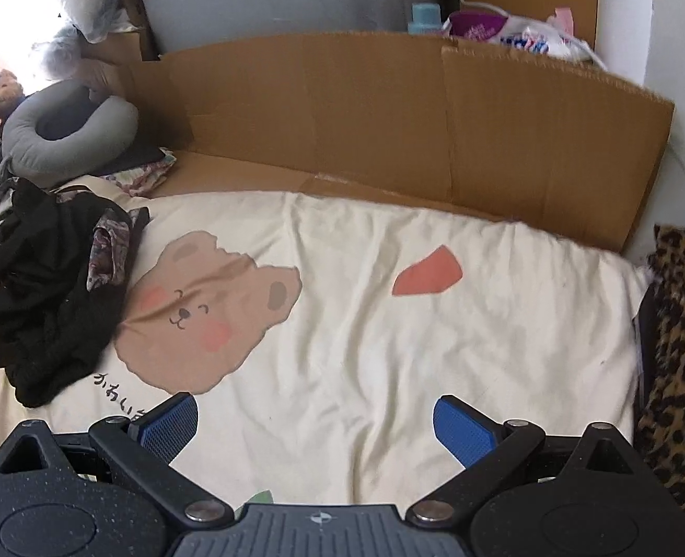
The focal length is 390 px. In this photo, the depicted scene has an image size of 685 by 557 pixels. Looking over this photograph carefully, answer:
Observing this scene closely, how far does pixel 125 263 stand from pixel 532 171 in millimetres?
515

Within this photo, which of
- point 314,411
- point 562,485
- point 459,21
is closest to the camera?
point 562,485

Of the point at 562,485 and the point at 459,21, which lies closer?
the point at 562,485

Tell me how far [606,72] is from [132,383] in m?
0.56

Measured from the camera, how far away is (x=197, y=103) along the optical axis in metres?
0.62

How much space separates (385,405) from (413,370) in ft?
0.14

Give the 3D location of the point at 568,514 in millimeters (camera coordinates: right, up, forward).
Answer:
(39, -38, 48)

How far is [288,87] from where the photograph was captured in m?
0.50

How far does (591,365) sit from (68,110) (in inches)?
36.14

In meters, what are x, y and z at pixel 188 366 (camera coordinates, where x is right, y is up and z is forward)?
(-0.149, -0.085, 0.351)

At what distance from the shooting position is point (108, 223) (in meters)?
0.44

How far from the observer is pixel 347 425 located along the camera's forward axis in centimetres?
29.5

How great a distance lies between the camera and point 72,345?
355 millimetres

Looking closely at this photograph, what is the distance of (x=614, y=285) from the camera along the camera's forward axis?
0.34m

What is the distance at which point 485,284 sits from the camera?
373mm

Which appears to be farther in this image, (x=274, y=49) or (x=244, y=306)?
(x=274, y=49)

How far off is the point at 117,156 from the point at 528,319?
2.258ft

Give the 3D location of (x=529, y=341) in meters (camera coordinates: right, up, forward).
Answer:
(0.171, -0.054, 0.323)

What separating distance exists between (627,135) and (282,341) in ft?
1.28

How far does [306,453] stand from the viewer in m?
0.28

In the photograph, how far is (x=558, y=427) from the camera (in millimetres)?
264

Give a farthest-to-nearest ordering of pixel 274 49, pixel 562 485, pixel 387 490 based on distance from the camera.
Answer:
pixel 274 49
pixel 387 490
pixel 562 485

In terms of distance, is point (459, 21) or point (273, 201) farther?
point (273, 201)
